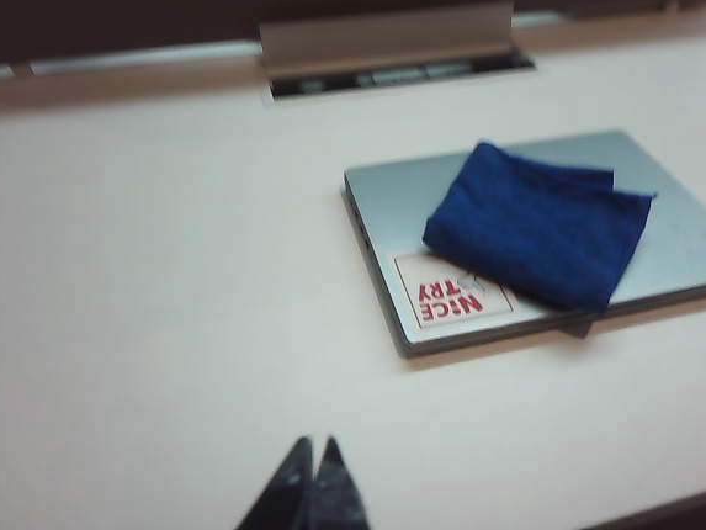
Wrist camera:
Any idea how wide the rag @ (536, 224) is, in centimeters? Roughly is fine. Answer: I'd estimate 16 centimeters.
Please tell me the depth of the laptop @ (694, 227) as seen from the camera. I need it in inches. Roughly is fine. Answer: It's about 20 inches away.
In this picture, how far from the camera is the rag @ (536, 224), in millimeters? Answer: I'd say 487 millimeters.
